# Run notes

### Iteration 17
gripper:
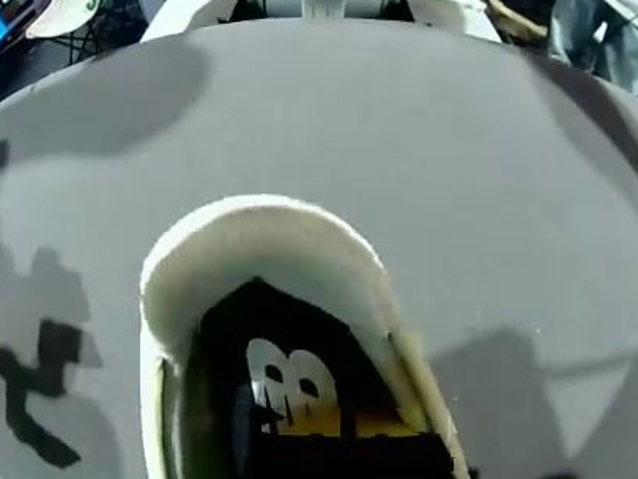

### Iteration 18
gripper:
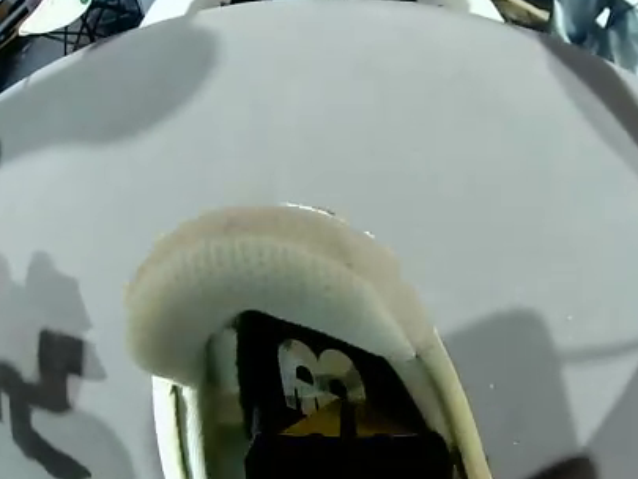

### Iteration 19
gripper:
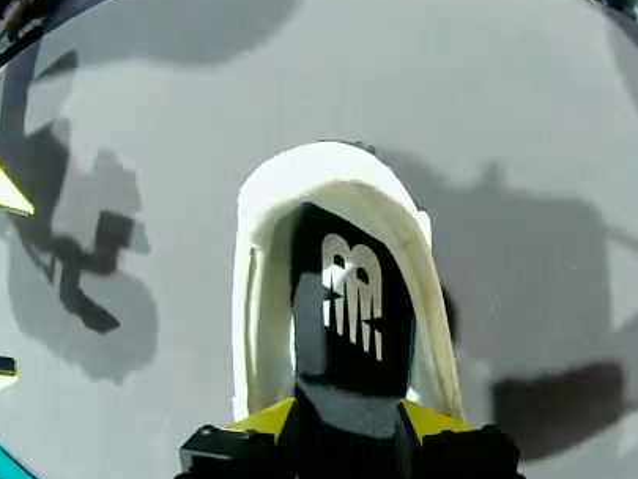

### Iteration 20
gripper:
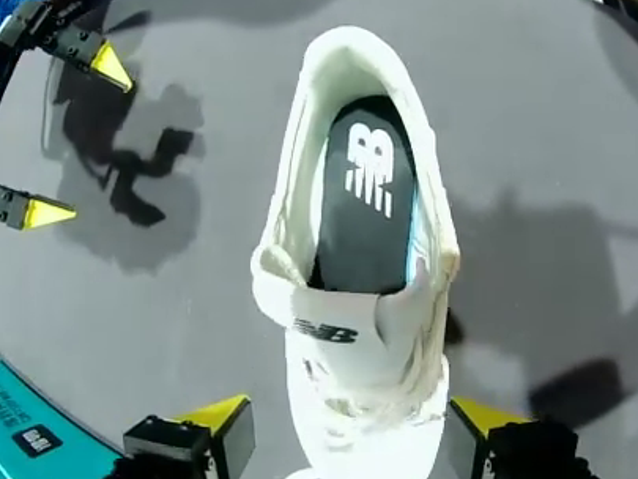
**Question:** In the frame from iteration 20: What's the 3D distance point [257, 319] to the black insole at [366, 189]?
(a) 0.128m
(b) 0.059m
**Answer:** a

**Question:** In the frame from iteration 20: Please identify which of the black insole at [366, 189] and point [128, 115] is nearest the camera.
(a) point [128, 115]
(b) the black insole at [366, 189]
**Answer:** b


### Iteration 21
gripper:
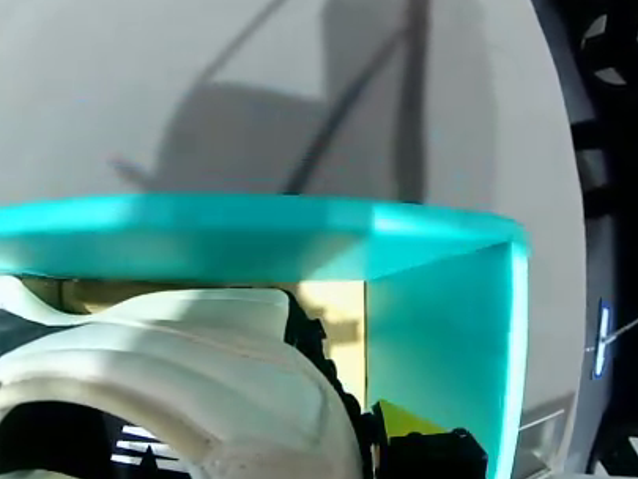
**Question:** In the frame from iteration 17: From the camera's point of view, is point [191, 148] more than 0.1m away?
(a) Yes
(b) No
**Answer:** a

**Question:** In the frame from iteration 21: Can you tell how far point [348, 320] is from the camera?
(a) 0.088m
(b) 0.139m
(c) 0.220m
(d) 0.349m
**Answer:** c

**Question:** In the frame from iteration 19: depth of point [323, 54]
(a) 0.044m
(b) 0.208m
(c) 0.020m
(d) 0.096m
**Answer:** b

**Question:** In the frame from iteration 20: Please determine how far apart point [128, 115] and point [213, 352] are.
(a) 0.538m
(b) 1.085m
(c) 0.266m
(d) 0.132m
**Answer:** c

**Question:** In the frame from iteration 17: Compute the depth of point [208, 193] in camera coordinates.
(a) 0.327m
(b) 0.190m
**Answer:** b

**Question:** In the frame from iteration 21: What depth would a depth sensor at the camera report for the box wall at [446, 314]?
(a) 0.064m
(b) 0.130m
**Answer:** b

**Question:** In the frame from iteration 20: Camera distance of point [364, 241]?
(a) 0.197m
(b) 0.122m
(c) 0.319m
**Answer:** a

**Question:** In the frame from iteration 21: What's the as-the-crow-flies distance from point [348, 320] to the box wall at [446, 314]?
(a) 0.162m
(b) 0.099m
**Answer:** b

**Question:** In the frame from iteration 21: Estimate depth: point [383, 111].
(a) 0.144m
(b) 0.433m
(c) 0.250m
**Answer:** c

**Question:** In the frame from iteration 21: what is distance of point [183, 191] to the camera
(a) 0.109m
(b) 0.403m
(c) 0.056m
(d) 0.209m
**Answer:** d

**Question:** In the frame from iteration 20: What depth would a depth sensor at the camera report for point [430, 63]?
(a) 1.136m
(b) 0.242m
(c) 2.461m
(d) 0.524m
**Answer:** b

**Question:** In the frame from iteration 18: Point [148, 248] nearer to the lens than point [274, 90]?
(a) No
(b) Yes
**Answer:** b

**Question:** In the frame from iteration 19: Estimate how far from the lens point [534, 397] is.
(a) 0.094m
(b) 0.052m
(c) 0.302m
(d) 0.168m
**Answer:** d

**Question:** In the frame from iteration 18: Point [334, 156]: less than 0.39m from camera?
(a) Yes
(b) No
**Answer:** a

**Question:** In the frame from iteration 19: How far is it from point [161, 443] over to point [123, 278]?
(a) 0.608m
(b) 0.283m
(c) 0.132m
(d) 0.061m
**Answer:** c

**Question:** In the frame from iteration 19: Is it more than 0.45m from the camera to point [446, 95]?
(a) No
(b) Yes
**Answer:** a

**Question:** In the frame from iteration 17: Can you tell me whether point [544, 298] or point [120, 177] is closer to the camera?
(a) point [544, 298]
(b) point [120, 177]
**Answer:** a

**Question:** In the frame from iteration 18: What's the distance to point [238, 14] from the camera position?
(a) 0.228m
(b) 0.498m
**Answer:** a

